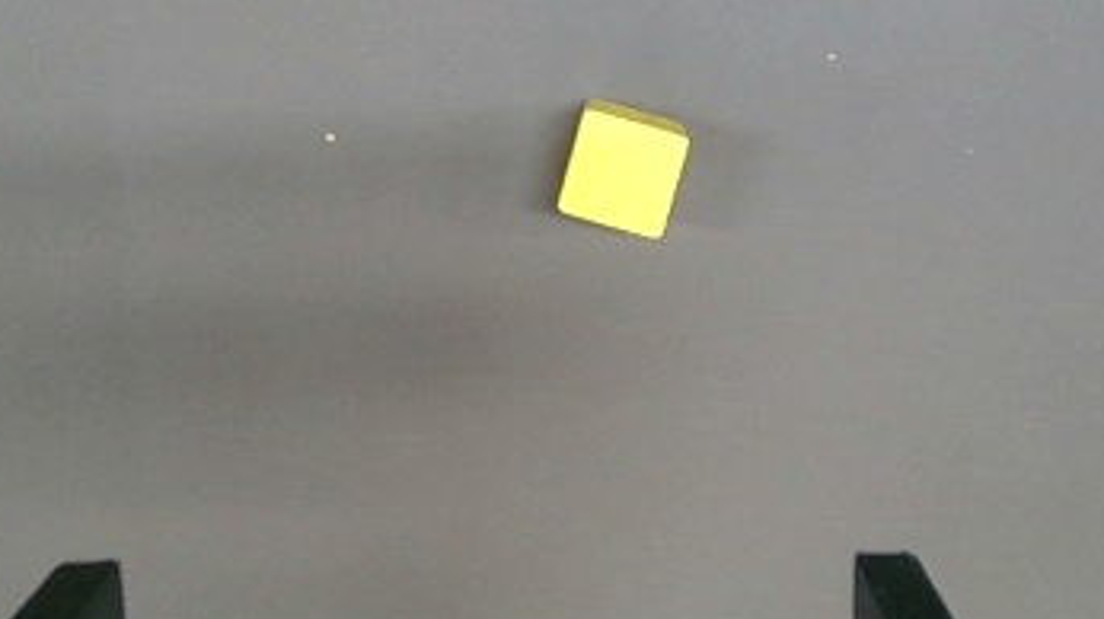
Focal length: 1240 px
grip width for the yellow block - 53 millimeters.
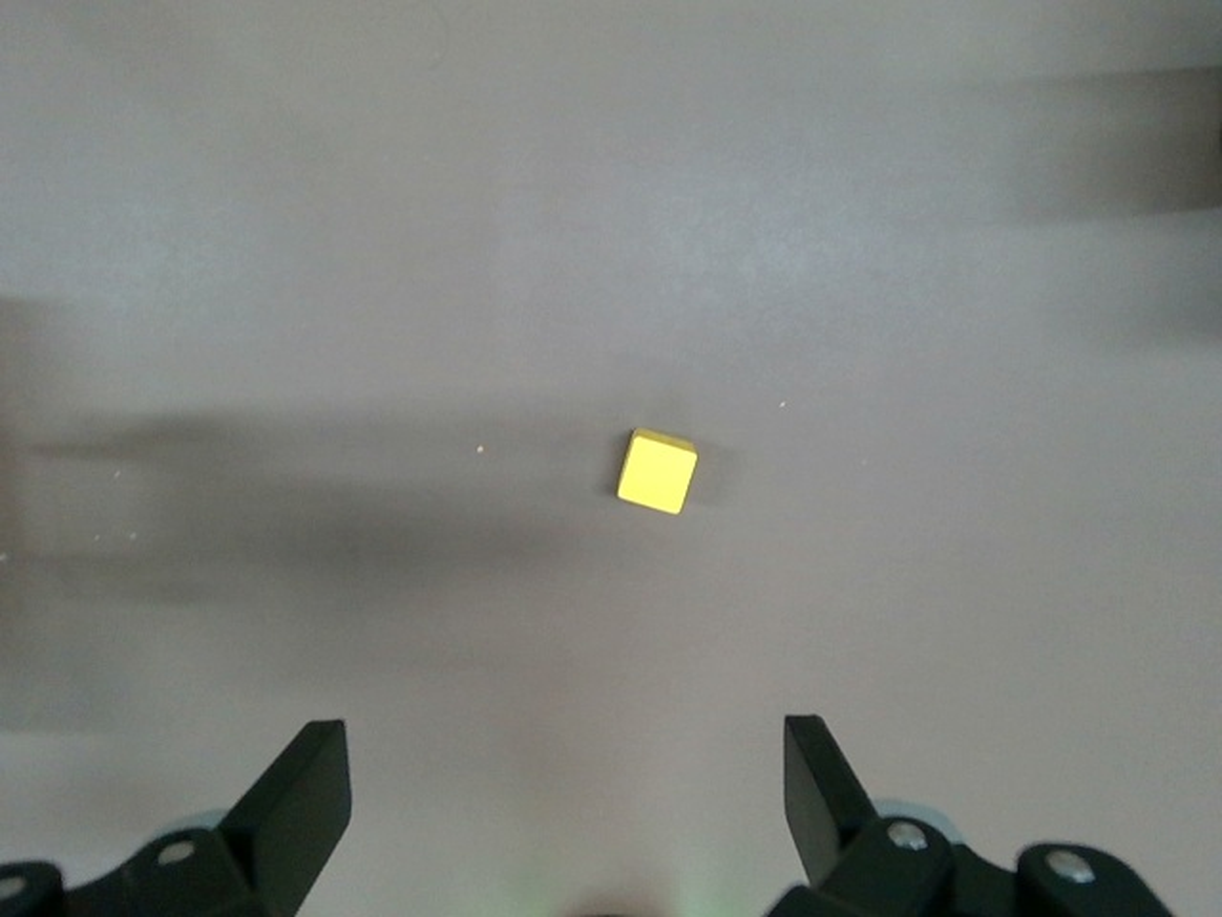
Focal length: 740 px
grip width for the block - 54 millimeters.
